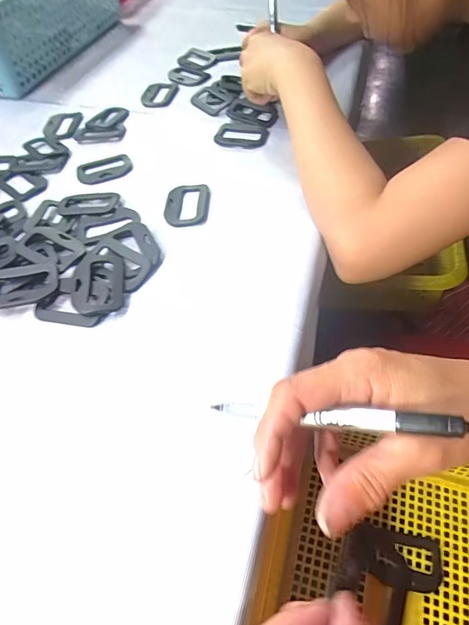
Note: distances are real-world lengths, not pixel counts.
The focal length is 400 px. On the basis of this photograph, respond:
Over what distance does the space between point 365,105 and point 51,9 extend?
1544 mm

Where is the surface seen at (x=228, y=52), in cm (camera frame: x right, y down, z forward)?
(-0.9, -39.1, 59.9)

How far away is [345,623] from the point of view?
0.164 m

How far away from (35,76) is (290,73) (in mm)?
398

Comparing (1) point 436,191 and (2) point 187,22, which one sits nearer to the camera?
(1) point 436,191

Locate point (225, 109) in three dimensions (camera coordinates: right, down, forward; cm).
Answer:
(-1.1, -25.3, 49.6)

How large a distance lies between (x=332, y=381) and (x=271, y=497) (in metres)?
0.068

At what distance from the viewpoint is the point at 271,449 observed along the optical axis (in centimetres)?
17.9

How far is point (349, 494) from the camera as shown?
0.166m

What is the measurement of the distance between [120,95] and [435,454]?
1.880ft

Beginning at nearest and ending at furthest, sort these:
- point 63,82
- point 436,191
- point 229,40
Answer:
point 436,191 → point 63,82 → point 229,40

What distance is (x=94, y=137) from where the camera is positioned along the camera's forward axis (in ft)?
1.584

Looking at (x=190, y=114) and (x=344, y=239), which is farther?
(x=190, y=114)

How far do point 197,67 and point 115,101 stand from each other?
131 mm

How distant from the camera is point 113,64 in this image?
2.008 ft

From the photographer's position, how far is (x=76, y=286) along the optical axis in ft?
1.089

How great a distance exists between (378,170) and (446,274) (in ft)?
0.710

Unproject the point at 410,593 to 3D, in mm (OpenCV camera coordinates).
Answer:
(149, 237, 336)

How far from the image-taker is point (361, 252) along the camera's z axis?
33.7cm

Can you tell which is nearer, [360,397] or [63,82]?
[360,397]

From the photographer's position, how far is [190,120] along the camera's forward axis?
0.498m

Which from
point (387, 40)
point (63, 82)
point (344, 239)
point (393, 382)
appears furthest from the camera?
point (63, 82)

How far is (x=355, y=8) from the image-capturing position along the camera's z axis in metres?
0.369
